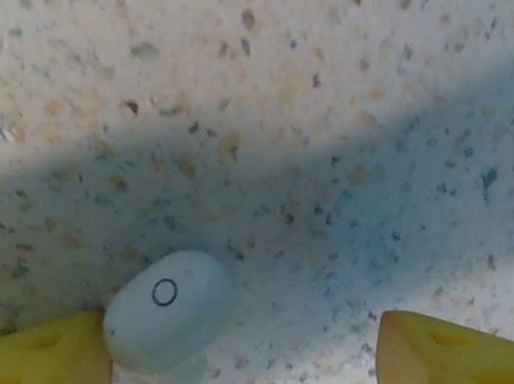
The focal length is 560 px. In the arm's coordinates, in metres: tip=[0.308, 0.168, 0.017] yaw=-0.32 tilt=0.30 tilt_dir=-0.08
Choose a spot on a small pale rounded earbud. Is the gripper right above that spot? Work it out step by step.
Small pale rounded earbud: pixel (165, 310)
Spot straight below the gripper: (232, 314)
Offset right in the picture ≈ -0.013 m
Offset up in the picture ≈ 0.011 m
Picture right, in the arm's axes = (cos(yaw), sin(yaw)) = (cos(-0.32), sin(-0.32)) = (0.949, -0.315)
Picture up, in the arm's axes = (-sin(yaw), cos(yaw)) = (0.315, 0.949)
Move = offset right × picture right + offset up × picture up = -0.013 × (0.949, -0.315) + 0.011 × (0.315, 0.949) = (-0.009, 0.015) m
New position = tip + move = (0.308, 0.168) + (-0.009, 0.015) = (0.299, 0.183) m
Length of the move = √((-0.009)² + 0.015²) = 0.017 m
Lined up (within 0.02 m)? 0.017 < 0.02, so yes
